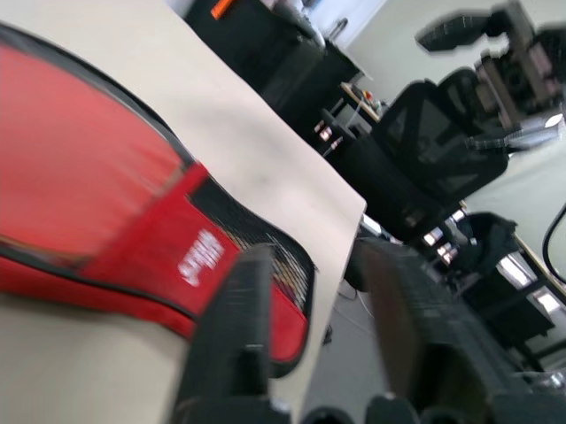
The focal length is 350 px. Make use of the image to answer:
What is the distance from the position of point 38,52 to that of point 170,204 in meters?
0.130

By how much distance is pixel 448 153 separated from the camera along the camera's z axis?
1320 millimetres

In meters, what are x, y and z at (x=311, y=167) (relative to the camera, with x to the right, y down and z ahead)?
(0.040, -0.062, 0.495)

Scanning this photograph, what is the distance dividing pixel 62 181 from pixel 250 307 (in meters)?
0.141

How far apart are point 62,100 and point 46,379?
156 mm

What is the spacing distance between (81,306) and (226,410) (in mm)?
133

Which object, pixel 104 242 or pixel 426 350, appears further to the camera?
pixel 104 242

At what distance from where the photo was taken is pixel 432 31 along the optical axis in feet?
0.710

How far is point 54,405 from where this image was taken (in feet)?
0.412

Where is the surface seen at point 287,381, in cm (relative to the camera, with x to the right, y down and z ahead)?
(0.3, 9.9, 20.3)

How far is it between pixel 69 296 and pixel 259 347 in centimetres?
11.0

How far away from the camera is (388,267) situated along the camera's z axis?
0.086 m

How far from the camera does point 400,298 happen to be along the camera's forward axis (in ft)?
0.248

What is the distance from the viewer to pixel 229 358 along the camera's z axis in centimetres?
6.4

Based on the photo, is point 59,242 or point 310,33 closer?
point 59,242

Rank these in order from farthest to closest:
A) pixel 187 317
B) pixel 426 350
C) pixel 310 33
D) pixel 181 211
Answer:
pixel 310 33 > pixel 181 211 > pixel 187 317 > pixel 426 350

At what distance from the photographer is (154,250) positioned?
0.174 m

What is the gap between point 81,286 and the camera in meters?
0.140

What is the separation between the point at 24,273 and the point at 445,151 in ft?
4.643

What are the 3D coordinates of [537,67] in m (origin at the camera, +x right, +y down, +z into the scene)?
(0.162, -0.092, 0.220)

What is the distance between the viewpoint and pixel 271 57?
1.045 metres

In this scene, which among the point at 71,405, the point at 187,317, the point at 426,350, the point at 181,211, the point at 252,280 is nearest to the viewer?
the point at 426,350

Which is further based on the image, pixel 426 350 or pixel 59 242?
pixel 59 242
